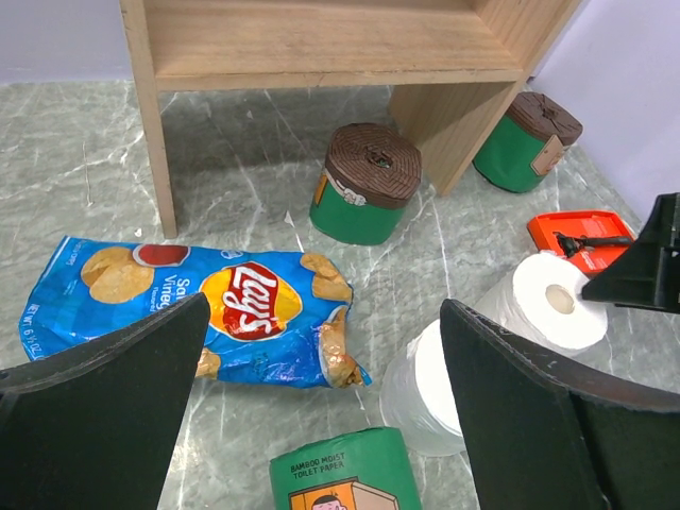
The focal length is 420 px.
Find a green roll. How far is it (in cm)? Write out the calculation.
Position in the image: (359, 470)
Opposite edges: (270, 468), (410, 468)
Apparent size = 410 − 270 = 140 px
Real size ≈ 10.8 cm
Distance from the camera = focal length × real size ÷ apparent size = 420 × 10.8 ÷ 140 = 32.4 cm
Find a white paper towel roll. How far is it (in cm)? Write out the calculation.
Position in the image: (537, 303)
Opposite edges: (506, 276), (603, 335)
Apparent size = √((603 − 506)² + (335 − 276)²) = 114 px
Real size ≈ 11.2 cm
Distance from the camera = focal length × real size ÷ apparent size = 420 × 11.2 ÷ 114 = 41.3 cm
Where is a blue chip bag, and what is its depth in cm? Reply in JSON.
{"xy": [279, 303], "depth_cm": 40.6}
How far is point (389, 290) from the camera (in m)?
0.514
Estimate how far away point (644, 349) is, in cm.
56.2
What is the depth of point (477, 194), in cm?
64.4
